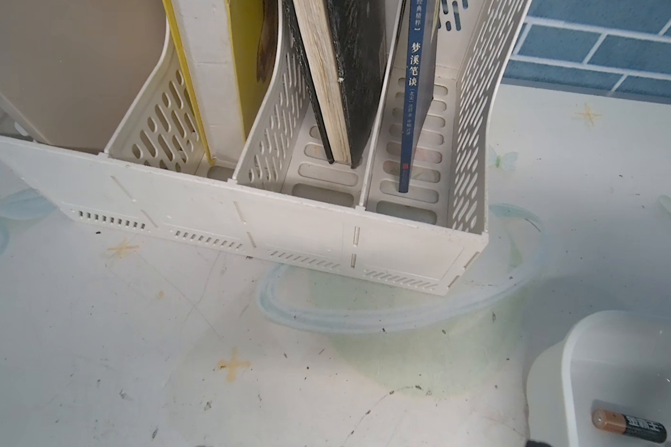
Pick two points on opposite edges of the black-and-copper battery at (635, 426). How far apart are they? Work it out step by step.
Physical span ≈ 5.4 cm
Opposite edges: (592, 417), (666, 434)
Apparent span = √((666 − 592)² + (434 − 417)²) = 76 px
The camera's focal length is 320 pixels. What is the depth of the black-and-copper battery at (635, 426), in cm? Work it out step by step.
Distance from the camera = focal length × physical span / apparent span = 320 × 5.4 / 76 = 22.7 cm
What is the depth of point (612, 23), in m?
0.370
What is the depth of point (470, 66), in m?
0.331
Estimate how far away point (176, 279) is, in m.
0.266
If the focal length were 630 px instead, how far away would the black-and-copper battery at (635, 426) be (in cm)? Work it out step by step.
Distance from the camera = focal length × physical span / apparent span = 630 × 5.4 / 76 = 44.8 cm
